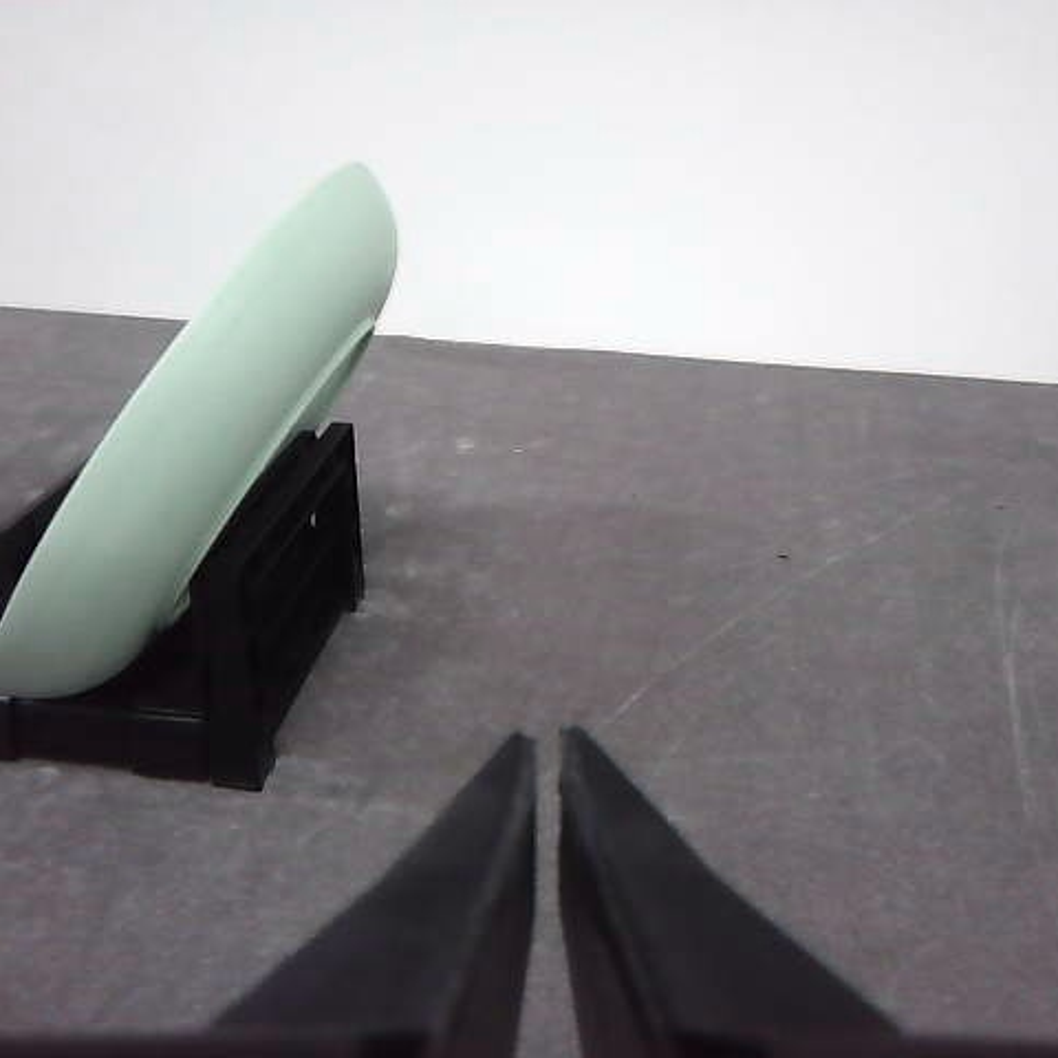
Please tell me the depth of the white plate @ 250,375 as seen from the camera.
0.243 m.
